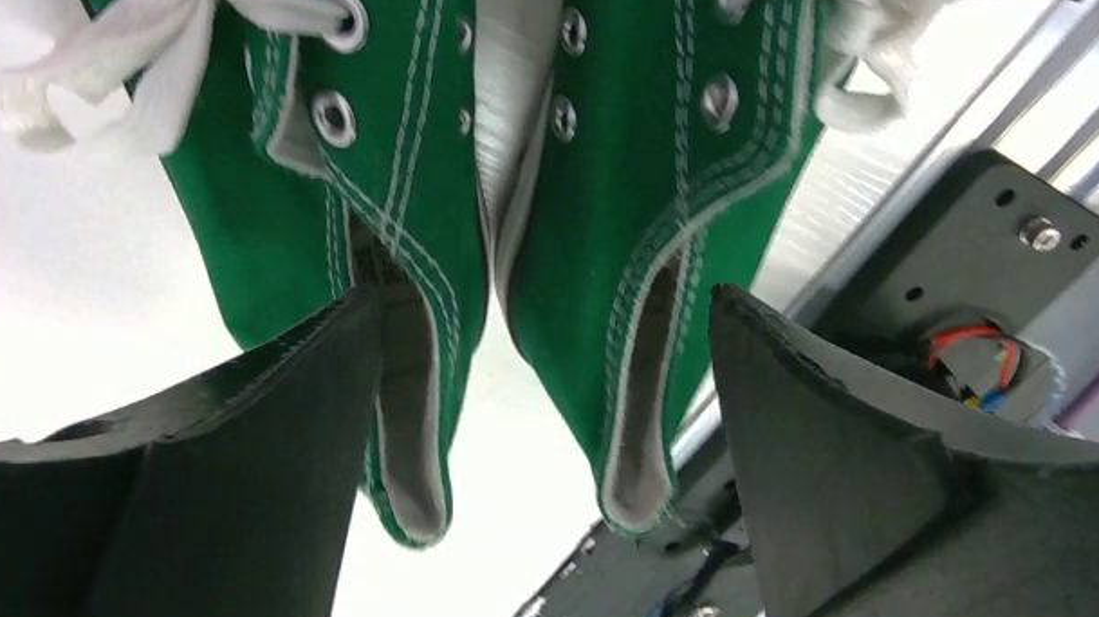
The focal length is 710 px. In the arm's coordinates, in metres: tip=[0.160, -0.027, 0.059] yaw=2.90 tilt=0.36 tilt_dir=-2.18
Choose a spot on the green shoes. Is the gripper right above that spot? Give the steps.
Green shoes: pixel (637, 138)
Going straight down, the gripper lands at: (538, 259)
Error right in the image ≈ 0.017 m
Error up in the image ≈ 0.035 m
Image right, in the arm's axes = (cos(yaw), sin(yaw)) = (cos(2.90), sin(2.90)) = (-0.971, 0.239)
Image up, in the arm's axes = (-sin(yaw), cos(yaw)) = (-0.239, -0.971)
Move = error right · image right + error up · image up = 0.017 · (-0.971, 0.239) + 0.035 · (-0.239, -0.971) = (-0.025, -0.030) m
Target = tip + move = (0.160, -0.027) + (-0.025, -0.030) = (0.135, -0.057) m
Distance to move = √((-0.025)² + (-0.030)²) = 0.039 m
Lined up (within 0.02 m)? 0.039 ≥ 0.02, so no
